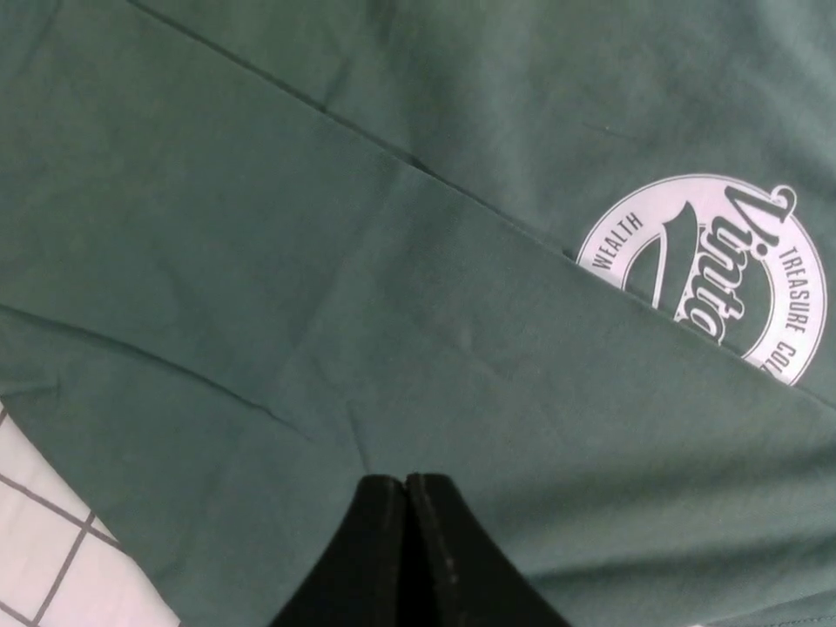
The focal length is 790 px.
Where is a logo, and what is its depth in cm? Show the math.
Location: (700, 245)
Endpoints: (630, 195), (826, 307)
Size in pixels = √((826 − 630)² + (307 − 195)²) = 226 px
Physical size ≈ 7.4 cm
Distance = focal length × physical size ÷ size in pixels = 790 × 7.4 ÷ 226 = 25.9 cm
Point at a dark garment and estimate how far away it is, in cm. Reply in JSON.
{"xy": [263, 297], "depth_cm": 28.0}
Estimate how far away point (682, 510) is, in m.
0.263
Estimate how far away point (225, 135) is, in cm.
28.8
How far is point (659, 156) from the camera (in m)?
0.272
